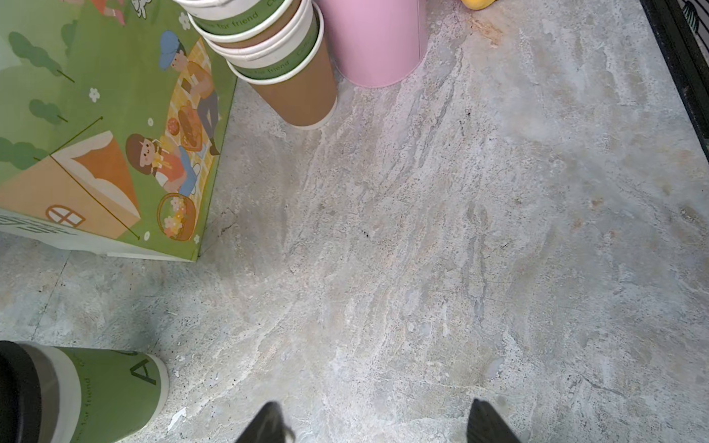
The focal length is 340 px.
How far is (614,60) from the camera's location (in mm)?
314

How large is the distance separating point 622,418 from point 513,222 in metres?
0.158

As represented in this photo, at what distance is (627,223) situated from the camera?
274 mm

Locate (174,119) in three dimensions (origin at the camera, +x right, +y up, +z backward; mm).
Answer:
(-163, 87, -323)

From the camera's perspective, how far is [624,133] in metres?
0.294

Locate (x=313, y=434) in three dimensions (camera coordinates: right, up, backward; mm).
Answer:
(-33, -167, -286)

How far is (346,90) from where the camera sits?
370 mm

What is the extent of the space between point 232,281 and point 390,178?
181 mm

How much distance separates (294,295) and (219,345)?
0.270 feet

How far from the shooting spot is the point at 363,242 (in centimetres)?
32.1

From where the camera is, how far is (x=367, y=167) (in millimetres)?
341

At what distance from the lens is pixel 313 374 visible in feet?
0.980

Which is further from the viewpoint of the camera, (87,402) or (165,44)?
(165,44)

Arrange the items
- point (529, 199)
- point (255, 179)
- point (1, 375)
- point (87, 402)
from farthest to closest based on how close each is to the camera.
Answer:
point (255, 179) > point (529, 199) > point (87, 402) > point (1, 375)

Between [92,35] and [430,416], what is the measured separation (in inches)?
14.20

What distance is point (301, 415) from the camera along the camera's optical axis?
0.958 ft

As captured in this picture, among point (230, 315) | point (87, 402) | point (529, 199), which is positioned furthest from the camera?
point (230, 315)

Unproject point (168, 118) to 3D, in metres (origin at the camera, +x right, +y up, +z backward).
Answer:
(-0.164, 0.086, -0.315)

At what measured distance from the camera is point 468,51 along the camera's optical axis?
0.350m

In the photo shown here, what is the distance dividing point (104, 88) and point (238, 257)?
165 mm

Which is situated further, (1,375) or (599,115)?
(599,115)

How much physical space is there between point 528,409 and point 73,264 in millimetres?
468

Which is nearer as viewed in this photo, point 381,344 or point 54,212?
point 54,212
